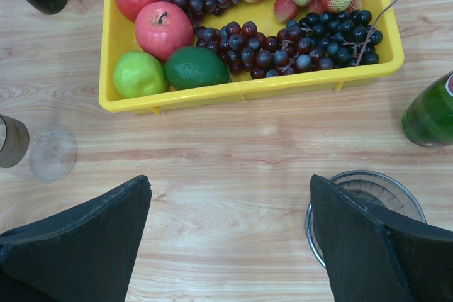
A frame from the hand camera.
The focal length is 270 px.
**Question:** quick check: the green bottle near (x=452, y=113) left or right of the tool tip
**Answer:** Right.

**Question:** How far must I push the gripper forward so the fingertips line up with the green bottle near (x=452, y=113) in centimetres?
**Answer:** 10.3 cm.

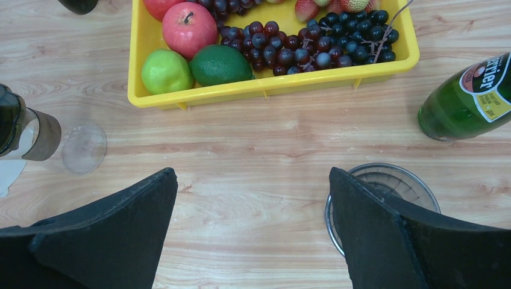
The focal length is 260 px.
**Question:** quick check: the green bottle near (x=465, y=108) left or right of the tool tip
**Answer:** Right.

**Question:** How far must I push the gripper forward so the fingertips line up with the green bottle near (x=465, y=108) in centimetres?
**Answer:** 10.3 cm.

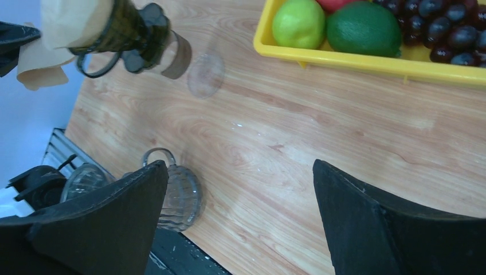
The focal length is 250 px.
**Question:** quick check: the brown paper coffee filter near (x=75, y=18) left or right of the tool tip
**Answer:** Left.

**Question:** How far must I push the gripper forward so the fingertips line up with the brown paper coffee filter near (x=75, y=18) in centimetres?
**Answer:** 16.4 cm.

